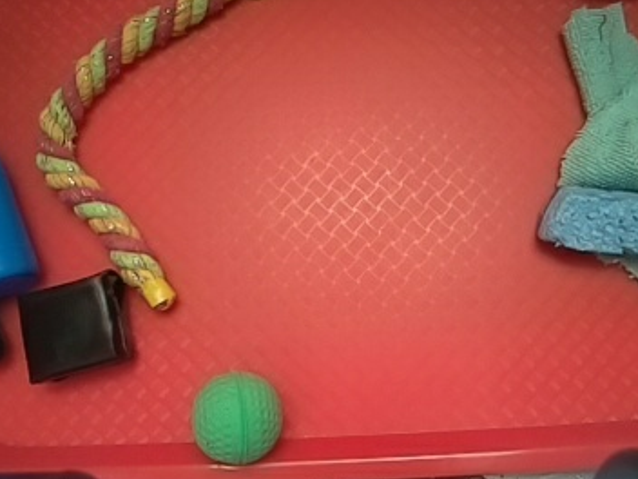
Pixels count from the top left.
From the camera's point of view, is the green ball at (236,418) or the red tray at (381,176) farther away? The red tray is deeper.
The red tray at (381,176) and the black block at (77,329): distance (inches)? About 6.8 in apart.
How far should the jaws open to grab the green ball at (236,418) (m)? Best guess: 0.041 m.
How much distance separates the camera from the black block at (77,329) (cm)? Looks like 29.4 cm.
